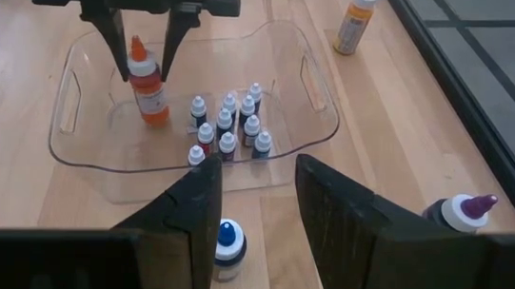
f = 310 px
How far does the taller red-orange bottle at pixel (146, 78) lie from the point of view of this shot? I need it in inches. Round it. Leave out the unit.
13
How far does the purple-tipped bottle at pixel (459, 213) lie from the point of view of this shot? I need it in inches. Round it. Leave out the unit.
10
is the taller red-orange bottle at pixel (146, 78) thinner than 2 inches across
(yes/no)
Yes.
